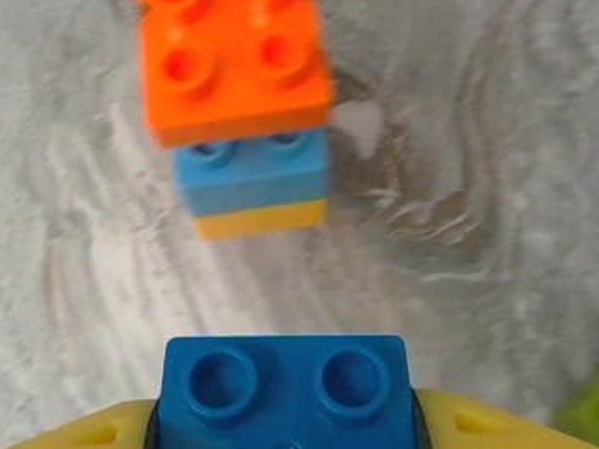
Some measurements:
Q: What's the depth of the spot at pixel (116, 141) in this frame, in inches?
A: About 8.9 inches.
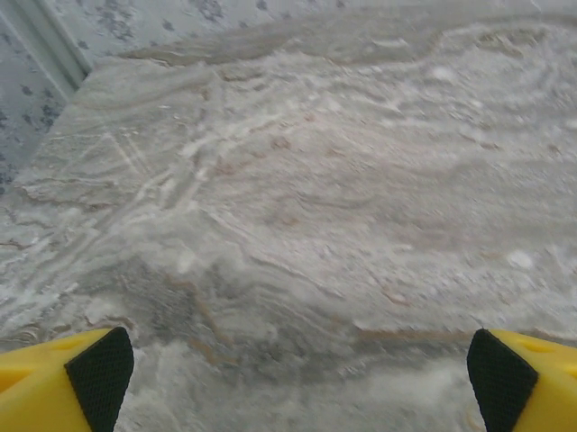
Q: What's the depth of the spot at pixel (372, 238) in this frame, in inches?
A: About 7.6 inches.
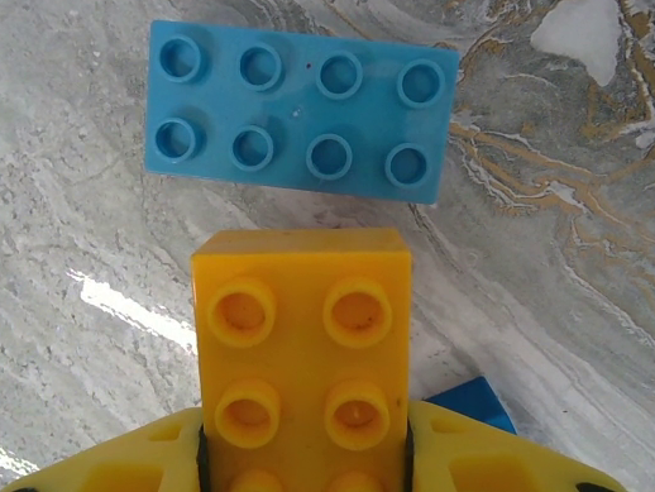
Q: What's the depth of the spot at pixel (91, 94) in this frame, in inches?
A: About 4.7 inches.
